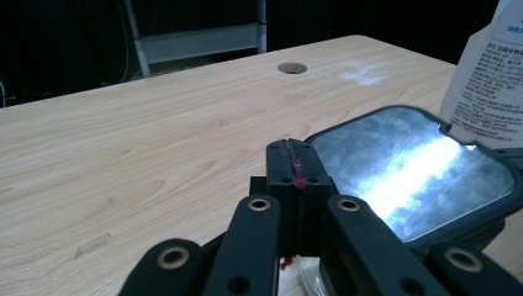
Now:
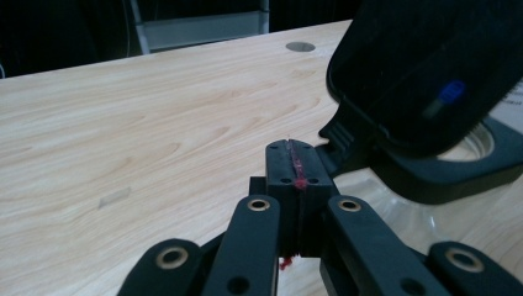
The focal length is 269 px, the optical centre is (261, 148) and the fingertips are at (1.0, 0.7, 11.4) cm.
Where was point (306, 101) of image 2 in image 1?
[296, 130]
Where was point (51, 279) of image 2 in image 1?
out of view
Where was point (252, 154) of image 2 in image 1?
[237, 193]
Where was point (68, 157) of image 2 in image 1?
[48, 198]
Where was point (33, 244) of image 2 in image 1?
out of view
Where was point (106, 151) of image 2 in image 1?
[88, 191]
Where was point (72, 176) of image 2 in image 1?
[50, 221]
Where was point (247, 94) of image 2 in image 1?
[236, 123]
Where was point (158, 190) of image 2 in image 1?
[138, 236]
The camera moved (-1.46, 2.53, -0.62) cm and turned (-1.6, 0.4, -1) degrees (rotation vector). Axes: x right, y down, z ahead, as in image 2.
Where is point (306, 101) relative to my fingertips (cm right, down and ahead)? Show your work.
In image 1: (296, 130)
Lens distortion: small
With the camera's turn undone = (296, 130) rotated by (1.6, -0.4, 1) degrees = (295, 123)
Disparity in y = 123 - 101 = 22 px
Pixels from centre = 123 - 148 = -25 px
Depth = (focal length × move down - pixels from centre × move ahead) / disparity = (269 × 2.53 - (-25) × (-0.62)) / 22 = (680.57 - 15.5) / 22 = 665.07 / 22 = 30.2 cm
Right of the camera = (x - centre x) × depth / focal length = (306 - 261) × 30.2 / 269 = 5.1 cm
Down from the camera = (y - centre y) × depth / focal length = (101 - 148) × 30.2 / 269 = -5.3 cm
From the fingertips = (right, down, depth) - fingertips = (5.1, -5.3, 30.2) - (1.0, 0.7, 11.4) = (4.1, -6.0, 18.8) cm
Is that point where the fingertips would close? no
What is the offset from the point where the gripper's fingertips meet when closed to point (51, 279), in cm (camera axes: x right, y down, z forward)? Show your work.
In image 1: out of view, so can't triangulate
Depth ≈ 15.1 cm
Right of the camera ≈ -12.0 cm
Down from the camera ≈ 7.4 cm
From the fingertips = (right, down, depth) - fingertips = (-12.0, 7.4, 15.1) - (1.0, 0.7, 11.4) = (-13.0, 6.7, 3.7) cm
Is that point where the fingertips would close? no
